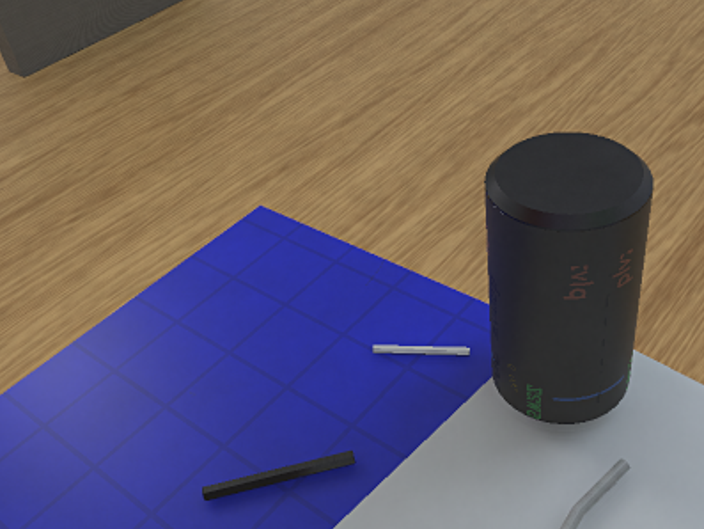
What is the depth value of pixel [171, 150]?
a. 2.35 meters
b. 3.69 meters
a
What is the depth value of the can at [564, 272]?
a. 0.55 meters
b. 0.98 meters
c. 0.31 meters
d. 1.75 meters
c
What is the depth value of pixel [602, 206]?
a. 0.16 meters
b. 0.53 meters
c. 0.29 meters
c
